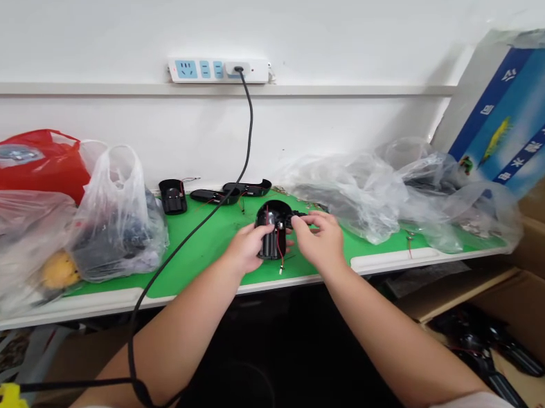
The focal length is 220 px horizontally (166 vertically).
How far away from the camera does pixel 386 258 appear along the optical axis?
43.5cm

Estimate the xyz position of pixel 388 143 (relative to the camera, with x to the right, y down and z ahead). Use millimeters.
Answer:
(326, -228, 611)

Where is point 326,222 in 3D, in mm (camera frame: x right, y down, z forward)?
(86, 39, 348)

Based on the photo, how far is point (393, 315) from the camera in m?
0.291

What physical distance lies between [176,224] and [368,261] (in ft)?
1.443

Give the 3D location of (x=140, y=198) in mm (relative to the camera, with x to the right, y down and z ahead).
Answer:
(-211, -13, 346)

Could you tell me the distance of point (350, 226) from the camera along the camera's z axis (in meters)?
0.496

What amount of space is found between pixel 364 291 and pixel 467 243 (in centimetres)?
33.5

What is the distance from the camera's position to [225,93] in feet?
1.420

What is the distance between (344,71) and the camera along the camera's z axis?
0.466 metres

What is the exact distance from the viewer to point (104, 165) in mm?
338

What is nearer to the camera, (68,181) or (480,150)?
(68,181)

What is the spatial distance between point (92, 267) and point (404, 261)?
0.540 meters

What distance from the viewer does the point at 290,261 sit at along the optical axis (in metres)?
0.405

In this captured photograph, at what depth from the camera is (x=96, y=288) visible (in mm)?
363

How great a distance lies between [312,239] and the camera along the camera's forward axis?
334 millimetres

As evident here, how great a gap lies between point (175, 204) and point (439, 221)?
611 millimetres

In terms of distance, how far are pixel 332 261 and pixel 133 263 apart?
31.9cm

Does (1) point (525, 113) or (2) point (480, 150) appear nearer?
(1) point (525, 113)

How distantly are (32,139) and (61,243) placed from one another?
1.025 feet
